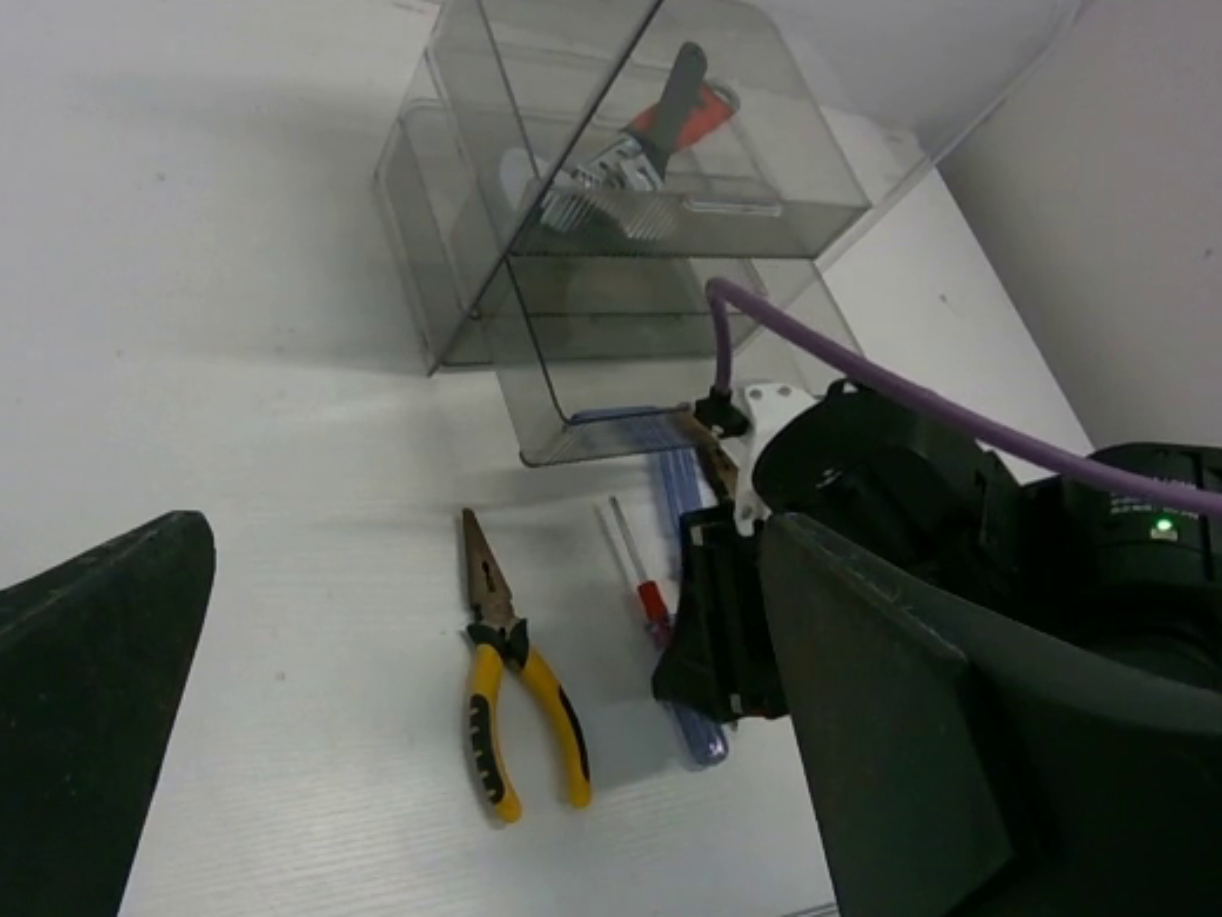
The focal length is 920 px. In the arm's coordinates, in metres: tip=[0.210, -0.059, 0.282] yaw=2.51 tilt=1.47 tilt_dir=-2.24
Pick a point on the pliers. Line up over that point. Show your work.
Pliers: at (501, 638)
Spot straight below the gripper: (218, 831)
Gap right in the picture ≈ 0.120 m
Gap up in the picture ≈ 0.098 m
Picture right, in the arm's axes = (cos(yaw), sin(yaw)) = (cos(2.51), sin(2.51)) = (-0.807, 0.590)
Picture up, in the arm's axes = (-sin(yaw), cos(yaw)) = (-0.590, -0.807)
Move = gap right × picture right + gap up × picture up = 0.120 × (-0.807, 0.590) + 0.098 × (-0.590, -0.807) = (-0.155, -0.008) m
Target = tip + move = (0.210, -0.059) + (-0.155, -0.008) = (0.055, -0.067) m
Length of the move = √((-0.155)² + (-0.008)²) = 0.155 m
Lined up before the move (within 0.02 m)? 0.155 ≥ 0.02, so no
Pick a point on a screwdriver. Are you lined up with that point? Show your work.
Screwdriver: at (706, 739)
Spot straight below the gripper: (218, 831)
Gap right in the picture ≈ 0.238 m
Gap up in the picture ≈ 0.060 m
Picture right, in the arm's axes = (cos(yaw), sin(yaw)) = (cos(2.51), sin(2.51)) = (-0.807, 0.590)
Picture up, in the arm's axes = (-sin(yaw), cos(yaw)) = (-0.590, -0.807)
Move = gap right × picture right + gap up × picture up = 0.238 × (-0.807, 0.590) + 0.060 × (-0.590, -0.807) = (-0.227, 0.092) m
Target = tip + move = (0.210, -0.059) + (-0.227, 0.092) = (-0.017, 0.033) m
Length of the move = √((-0.227)² + 0.092²) = 0.245 m
Lined up (within 0.02 m)? 0.245 ≥ 0.02, so no
